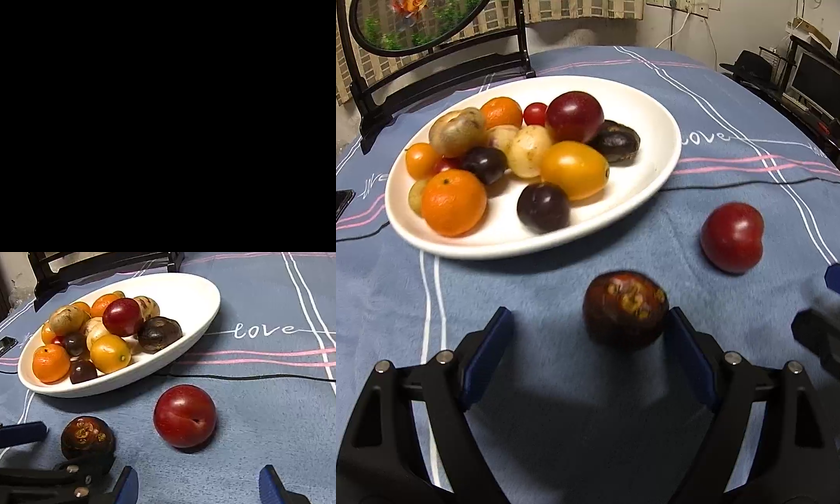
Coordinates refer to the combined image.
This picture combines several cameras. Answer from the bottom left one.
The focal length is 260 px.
Query: How broad is the red plum near (185, 415) (inches)?
Result: 1.7 in
Query: What's the 3D distance the white plate near (199, 307) to the red plum near (185, 415) (inches)?
Result: 6.8 in
Query: Between the red plum near (185, 415) and the white plate near (199, 307), which is further from where the shot was taken?
Result: The white plate
